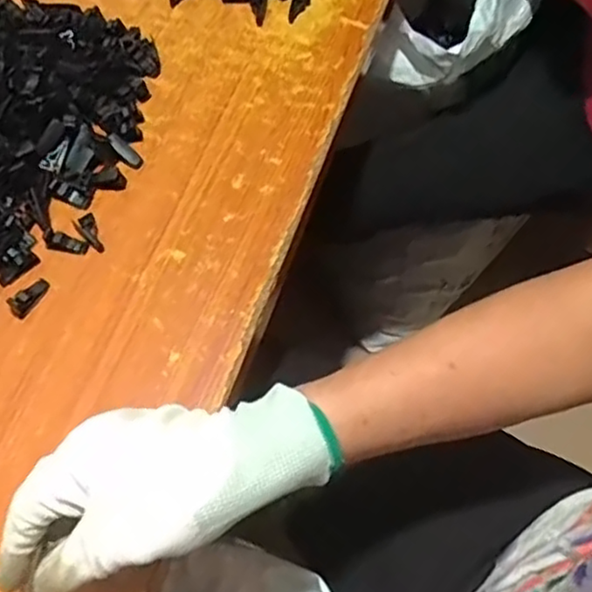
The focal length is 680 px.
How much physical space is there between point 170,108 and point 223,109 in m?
0.042

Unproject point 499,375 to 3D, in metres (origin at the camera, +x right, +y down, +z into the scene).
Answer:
(0.100, 0.039, 0.333)

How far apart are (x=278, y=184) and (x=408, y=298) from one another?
0.537m

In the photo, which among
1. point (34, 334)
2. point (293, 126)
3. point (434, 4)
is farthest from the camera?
point (434, 4)

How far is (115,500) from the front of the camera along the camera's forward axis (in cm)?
31.4

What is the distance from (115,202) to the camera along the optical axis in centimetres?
49.7

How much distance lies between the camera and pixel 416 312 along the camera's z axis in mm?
1013

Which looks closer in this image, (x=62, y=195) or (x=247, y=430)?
(x=247, y=430)

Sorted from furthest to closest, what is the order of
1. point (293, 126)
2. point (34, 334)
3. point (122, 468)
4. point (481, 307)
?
point (293, 126), point (34, 334), point (481, 307), point (122, 468)

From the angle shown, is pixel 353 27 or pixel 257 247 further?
pixel 353 27

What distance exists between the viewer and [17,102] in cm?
49.2

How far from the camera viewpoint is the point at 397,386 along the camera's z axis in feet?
1.085

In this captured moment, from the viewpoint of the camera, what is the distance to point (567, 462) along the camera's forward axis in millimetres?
522

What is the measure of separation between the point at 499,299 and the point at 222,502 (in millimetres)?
175

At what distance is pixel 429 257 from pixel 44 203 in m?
0.607

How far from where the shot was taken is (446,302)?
38.60 inches

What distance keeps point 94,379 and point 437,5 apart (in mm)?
758

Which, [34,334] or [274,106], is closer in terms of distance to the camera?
[34,334]

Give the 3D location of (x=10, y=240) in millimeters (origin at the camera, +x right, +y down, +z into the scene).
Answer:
(-196, -38, 462)

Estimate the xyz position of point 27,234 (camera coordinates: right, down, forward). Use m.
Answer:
(-0.194, -0.045, 0.488)

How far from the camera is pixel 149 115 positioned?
21.05 inches

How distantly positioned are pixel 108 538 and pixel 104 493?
0.80 inches

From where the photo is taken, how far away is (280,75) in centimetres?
55.0
